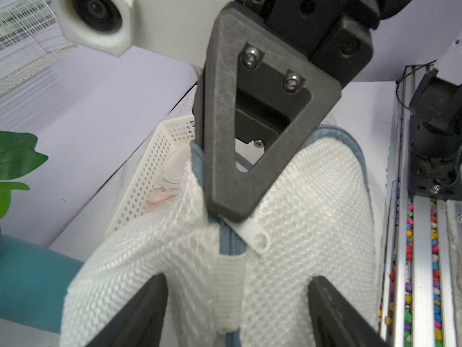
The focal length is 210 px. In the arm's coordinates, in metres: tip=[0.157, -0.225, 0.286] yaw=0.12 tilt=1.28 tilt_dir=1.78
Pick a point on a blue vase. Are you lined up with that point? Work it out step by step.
Blue vase: at (19, 291)
Going straight down, the gripper lands at: (240, 287)
Error right in the image: about -0.320 m
Error up in the image: about 0.055 m
Image right, in the arm's axes = (cos(yaw), sin(yaw)) = (cos(0.12), sin(0.12)) = (0.993, 0.120)
Image up, in the arm's axes = (-sin(yaw), cos(yaw)) = (-0.120, 0.993)
Move = error right * image right + error up * image up = -0.320 * (0.993, 0.120) + 0.055 * (-0.120, 0.993) = (-0.324, 0.016) m
Goal = tip + move = (0.157, -0.225) + (-0.324, 0.016) = (-0.167, -0.209) m
Distance to move = sqrt((-0.324)^2 + 0.016^2) = 0.324 m
Lined up (within 0.02 m)? 0.324 >= 0.02, so no
